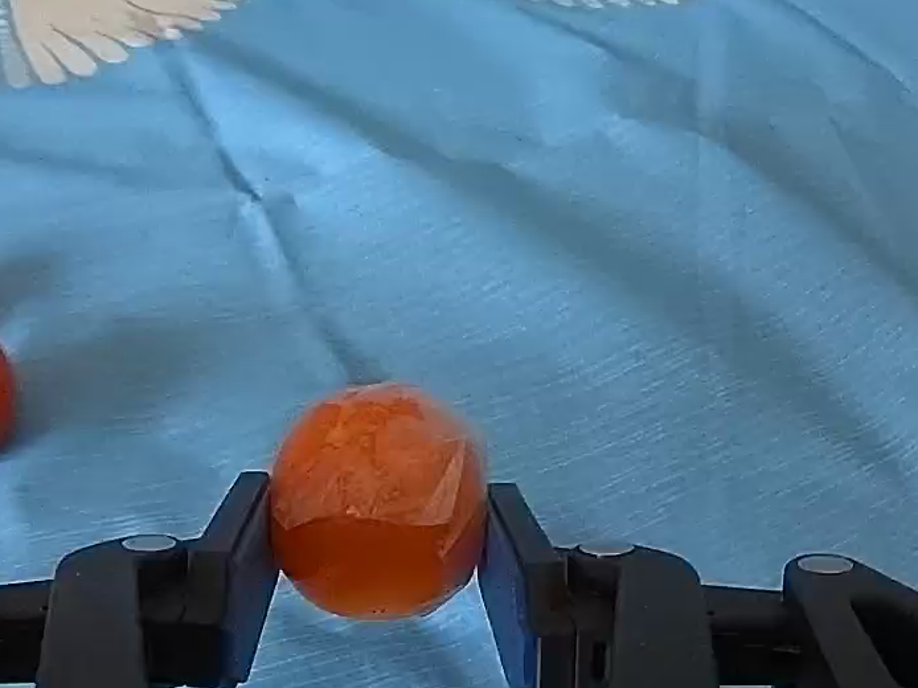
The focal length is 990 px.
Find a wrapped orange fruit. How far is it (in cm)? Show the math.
Pixel: (377, 499)
Edges: (378, 387), (378, 617)
Apparent size = 617 − 387 = 230 px
Actual size ≈ 3.2 cm
Depth = focal length × actual size / apparent size = 990 × 3.2 / 230 = 13.8 cm
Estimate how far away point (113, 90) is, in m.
0.375
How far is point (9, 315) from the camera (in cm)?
26.8
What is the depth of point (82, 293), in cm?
27.8
